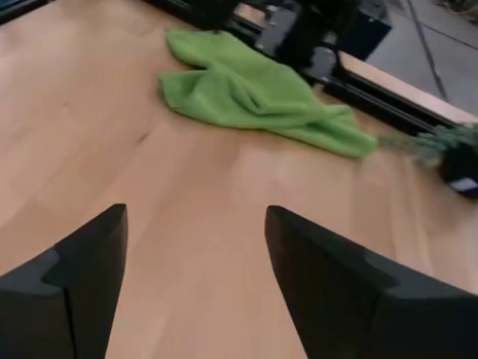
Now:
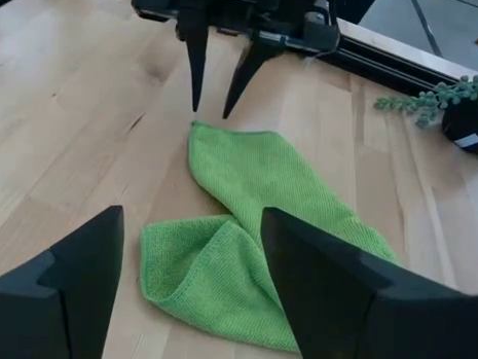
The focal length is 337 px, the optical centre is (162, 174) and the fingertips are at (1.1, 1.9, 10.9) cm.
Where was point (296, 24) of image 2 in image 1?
[305, 56]
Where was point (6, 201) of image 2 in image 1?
[13, 200]
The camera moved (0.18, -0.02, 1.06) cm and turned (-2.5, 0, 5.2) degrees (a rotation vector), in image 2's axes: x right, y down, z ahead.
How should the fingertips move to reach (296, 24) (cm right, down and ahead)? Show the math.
In image 1: (305, 56)
Lens distortion: small
Without the rotation = (305, 56) rotated by (2.5, 0, -5.2) degrees = (295, 26)
Parallax in y = 26 - 24 = 2 px, too small to triangulate
Depth by eye ≈ 29.2 cm
Right of the camera = (x - centre x) * depth / focal length = (296 - 162) * 29.2 / 337 = 11.6 cm
Down from the camera = (y - centre y) * depth / focal length = (24 - 174) * 29.2 / 337 = -13.0 cm
From the fingertips = (right, down, depth) - fingertips = (11.6, -13.0, 29.2) - (1.1, 1.9, 10.9) = (10.5, -14.9, 18.3) cm
Between the fingers? no
